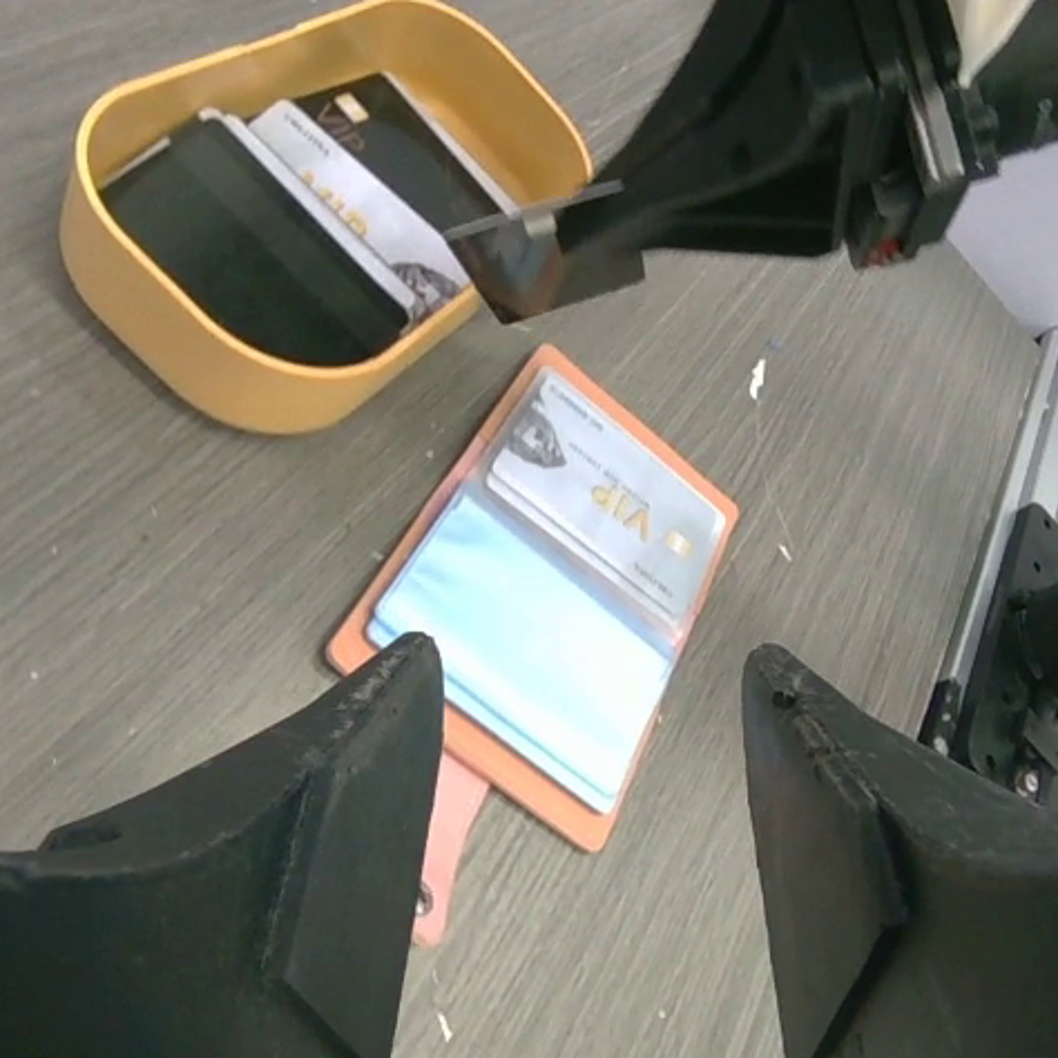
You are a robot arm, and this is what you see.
What's the distance between the black VIP credit card at (364, 110) and the pale VIP card at (581, 478)? (in m) Reply in plain English.
Somewhere around 0.155 m.

which one is more distant the black VIP credit card at (364, 110) or the tan tray at (239, 378)
Reply in plain English.
The black VIP credit card is farther.

If you measured the pale VIP card at (581, 478) with a tape, what would you get along its longest side? (in m) Reply in plain English.
Around 0.093 m long.

